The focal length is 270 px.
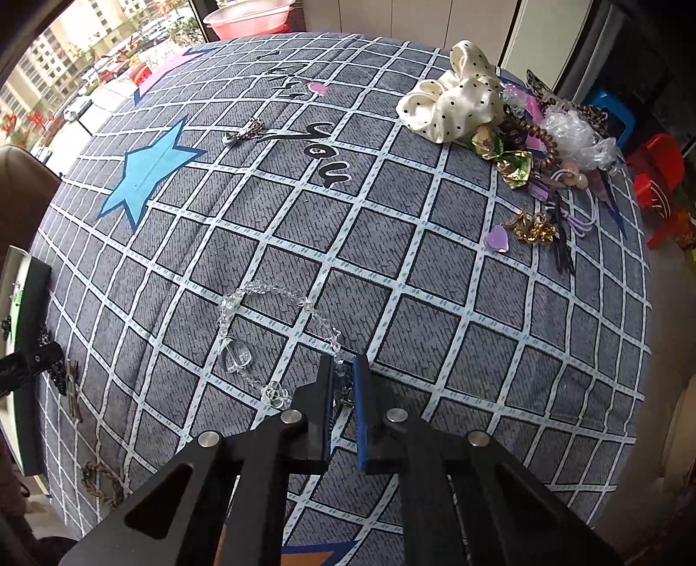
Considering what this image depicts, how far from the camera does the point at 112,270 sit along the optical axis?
15.5 cm

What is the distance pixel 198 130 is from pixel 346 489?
29.7 centimetres

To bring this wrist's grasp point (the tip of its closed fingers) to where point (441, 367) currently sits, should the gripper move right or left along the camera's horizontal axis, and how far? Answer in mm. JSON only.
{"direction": "right", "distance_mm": 51}

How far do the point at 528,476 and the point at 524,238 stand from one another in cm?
14.4

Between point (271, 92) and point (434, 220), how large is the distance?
0.642ft

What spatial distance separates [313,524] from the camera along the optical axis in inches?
4.33

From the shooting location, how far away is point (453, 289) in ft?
0.450

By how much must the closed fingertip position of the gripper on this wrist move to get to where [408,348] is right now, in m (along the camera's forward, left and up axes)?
(0.004, -0.033, 0.011)

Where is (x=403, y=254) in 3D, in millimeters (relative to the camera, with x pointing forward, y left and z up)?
(145, -35, 24)

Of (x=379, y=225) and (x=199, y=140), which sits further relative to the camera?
(x=199, y=140)

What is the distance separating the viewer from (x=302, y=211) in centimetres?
15.5

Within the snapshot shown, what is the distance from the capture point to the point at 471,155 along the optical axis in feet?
0.526

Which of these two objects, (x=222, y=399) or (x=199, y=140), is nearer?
(x=222, y=399)

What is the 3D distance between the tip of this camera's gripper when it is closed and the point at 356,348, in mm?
14

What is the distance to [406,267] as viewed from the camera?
14.2cm

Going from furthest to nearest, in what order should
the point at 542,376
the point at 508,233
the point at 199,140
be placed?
the point at 199,140
the point at 508,233
the point at 542,376

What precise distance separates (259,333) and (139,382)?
0.320ft

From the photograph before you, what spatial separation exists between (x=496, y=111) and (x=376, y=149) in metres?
0.092

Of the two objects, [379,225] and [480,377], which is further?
[379,225]

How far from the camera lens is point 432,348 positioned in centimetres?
13.2

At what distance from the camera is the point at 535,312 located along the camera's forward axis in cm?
13.1

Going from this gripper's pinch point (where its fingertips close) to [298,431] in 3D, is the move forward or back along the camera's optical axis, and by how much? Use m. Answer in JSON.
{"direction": "back", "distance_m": 0.060}

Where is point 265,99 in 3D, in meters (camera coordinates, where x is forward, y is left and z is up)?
(0.189, 0.070, 0.181)

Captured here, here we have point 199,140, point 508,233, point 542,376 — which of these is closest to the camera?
point 542,376

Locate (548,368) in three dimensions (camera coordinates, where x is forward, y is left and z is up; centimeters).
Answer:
(12.2, -12.6, -4.3)

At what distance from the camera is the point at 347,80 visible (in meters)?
0.190

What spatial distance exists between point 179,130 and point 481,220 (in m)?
0.277
